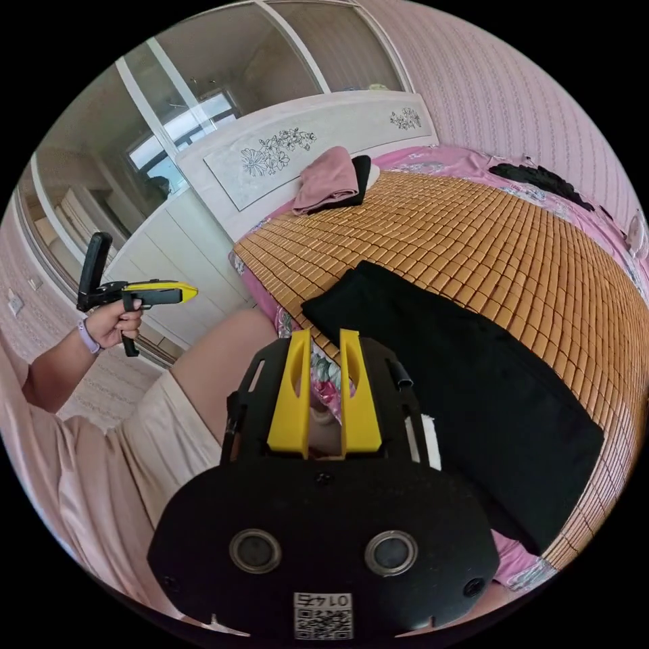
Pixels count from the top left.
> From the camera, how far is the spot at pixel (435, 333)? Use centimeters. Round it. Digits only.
26
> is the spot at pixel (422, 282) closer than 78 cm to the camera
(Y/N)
Y
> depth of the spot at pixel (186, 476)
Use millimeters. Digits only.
182
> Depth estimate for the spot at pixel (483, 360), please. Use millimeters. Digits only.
217
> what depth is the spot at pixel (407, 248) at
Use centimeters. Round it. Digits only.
40
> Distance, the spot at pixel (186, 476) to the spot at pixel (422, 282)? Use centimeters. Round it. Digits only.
53
